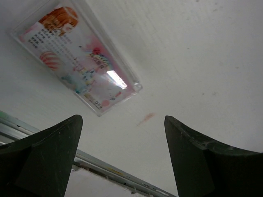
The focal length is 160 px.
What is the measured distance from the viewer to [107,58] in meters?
0.160

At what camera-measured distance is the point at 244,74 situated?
21.5 cm

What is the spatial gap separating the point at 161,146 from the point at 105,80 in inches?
6.51

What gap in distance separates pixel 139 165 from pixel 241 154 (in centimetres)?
26.5

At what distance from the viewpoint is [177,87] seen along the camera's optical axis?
0.204 metres

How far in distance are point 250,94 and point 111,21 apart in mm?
233

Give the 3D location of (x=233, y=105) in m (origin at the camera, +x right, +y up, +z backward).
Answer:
(0.165, -0.008, -0.250)

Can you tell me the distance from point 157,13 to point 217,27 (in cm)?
7.0

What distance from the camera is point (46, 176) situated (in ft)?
0.288

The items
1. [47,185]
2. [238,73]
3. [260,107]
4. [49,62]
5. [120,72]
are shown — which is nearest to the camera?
[47,185]

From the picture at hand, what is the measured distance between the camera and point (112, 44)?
0.154 metres

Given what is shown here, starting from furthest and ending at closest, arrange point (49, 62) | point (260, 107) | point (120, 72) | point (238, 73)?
1. point (260, 107)
2. point (238, 73)
3. point (120, 72)
4. point (49, 62)

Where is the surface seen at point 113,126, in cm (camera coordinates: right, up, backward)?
(-2.0, -3.7, -22.2)

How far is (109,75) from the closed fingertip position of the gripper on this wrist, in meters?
0.050

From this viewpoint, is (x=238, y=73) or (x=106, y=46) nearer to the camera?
(x=106, y=46)

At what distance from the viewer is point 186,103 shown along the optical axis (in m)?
0.225

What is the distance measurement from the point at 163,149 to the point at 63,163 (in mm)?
208

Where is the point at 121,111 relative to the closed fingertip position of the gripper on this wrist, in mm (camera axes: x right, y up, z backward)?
(-4, 2, -59)

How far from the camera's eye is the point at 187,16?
154mm

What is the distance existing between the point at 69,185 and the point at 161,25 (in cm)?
29.5

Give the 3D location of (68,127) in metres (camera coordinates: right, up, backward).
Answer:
(-0.044, -0.020, -0.117)

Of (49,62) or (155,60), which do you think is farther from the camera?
(155,60)

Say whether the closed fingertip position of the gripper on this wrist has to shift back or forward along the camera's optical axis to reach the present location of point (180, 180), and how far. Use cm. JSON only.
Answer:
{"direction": "back", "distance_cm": 4.5}

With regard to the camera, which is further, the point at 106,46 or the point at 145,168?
the point at 145,168

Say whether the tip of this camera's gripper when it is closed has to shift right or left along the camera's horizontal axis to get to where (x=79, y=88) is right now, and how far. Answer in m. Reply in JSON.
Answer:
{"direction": "left", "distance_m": 0.047}

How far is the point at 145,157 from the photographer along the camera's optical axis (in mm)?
286

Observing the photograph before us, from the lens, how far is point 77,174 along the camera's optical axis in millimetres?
271
